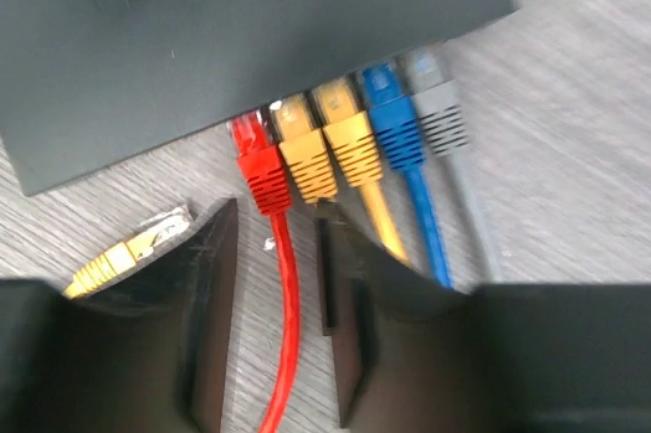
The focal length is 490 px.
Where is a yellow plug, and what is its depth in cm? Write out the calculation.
Location: (302, 145)
Edge pixels: (283, 156), (325, 143)
Apparent span = √((325 − 283)² + (156 − 143)²) = 44 px
True span ≈ 1.4 cm
Depth = focal length × true span / apparent span = 490 × 1.4 / 44 = 15.6 cm
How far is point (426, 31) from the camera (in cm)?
13.8
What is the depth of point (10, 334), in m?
0.033
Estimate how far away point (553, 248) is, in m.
0.166
